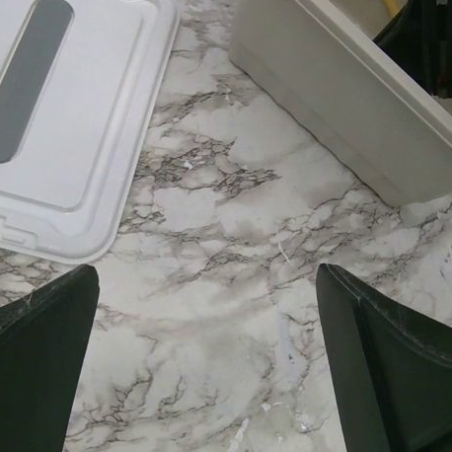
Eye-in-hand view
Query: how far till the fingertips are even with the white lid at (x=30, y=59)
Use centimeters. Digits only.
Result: 26.2
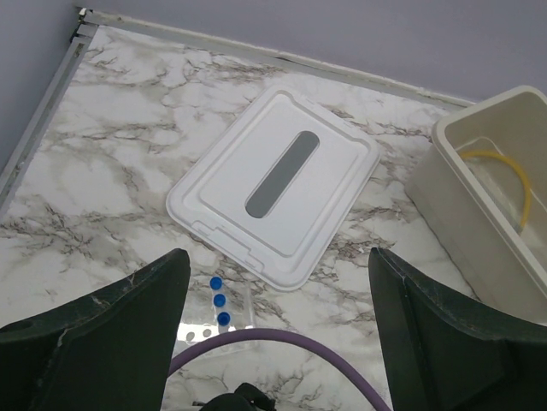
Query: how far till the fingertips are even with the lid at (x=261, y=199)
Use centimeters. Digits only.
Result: 25.9
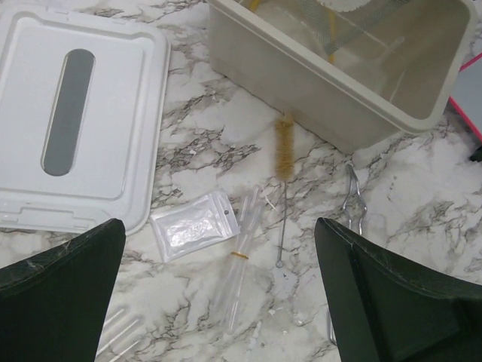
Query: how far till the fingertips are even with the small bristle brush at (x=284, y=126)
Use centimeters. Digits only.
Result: 26.4
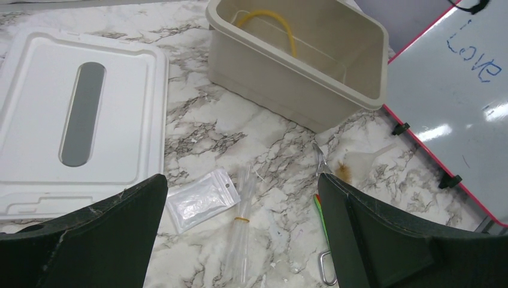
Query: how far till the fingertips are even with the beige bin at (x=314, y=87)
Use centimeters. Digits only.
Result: 22.6
